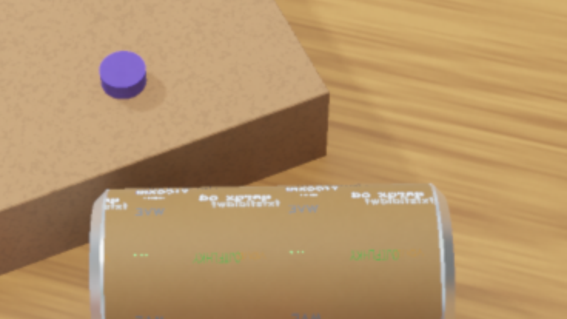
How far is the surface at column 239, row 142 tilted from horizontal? 90 degrees
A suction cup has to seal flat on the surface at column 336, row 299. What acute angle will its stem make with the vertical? 42 degrees
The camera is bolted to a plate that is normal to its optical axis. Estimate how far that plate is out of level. 35 degrees
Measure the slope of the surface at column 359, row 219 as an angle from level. 6 degrees
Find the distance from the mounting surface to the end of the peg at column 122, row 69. 0.8 cm
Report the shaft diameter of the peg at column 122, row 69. 1.8 cm
